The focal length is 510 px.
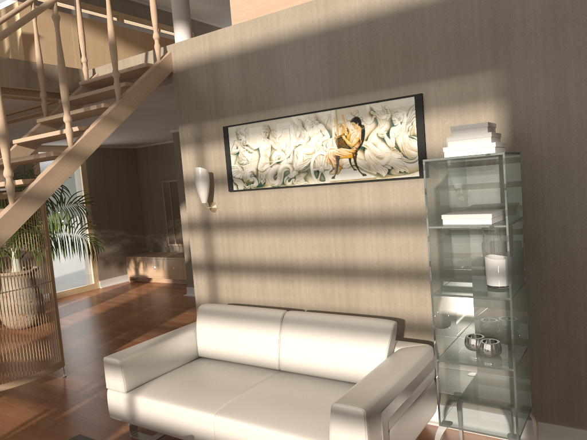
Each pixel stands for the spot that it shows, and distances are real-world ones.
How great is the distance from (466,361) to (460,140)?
1.03m

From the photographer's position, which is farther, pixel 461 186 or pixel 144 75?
pixel 144 75

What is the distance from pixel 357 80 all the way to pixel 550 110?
3.68ft

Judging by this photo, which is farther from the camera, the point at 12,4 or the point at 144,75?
the point at 12,4

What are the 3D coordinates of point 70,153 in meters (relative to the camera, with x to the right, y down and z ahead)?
(-1.44, -0.43, 3.28)

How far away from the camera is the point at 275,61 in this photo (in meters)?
3.50

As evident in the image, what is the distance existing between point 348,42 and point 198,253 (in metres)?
2.00

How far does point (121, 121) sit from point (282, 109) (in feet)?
3.80

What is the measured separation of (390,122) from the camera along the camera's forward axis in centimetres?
308

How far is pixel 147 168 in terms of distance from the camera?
924cm

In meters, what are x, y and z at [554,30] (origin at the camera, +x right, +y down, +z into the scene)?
(1.31, -0.95, 2.56)

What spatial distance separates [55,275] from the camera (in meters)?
7.99

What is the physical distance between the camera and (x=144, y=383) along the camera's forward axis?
313 centimetres

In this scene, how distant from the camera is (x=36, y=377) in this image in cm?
417

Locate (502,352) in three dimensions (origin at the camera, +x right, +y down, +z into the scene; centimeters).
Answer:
(101, 64, 246)

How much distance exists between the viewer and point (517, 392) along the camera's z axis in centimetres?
226

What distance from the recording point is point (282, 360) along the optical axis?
3.11 metres

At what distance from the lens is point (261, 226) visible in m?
3.72

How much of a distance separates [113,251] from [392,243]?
6838 millimetres

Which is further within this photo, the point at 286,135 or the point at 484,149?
the point at 286,135

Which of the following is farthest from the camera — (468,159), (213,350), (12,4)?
(12,4)

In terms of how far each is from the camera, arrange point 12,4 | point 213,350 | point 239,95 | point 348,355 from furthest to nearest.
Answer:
point 12,4 → point 239,95 → point 213,350 → point 348,355

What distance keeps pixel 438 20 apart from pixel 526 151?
0.89 metres
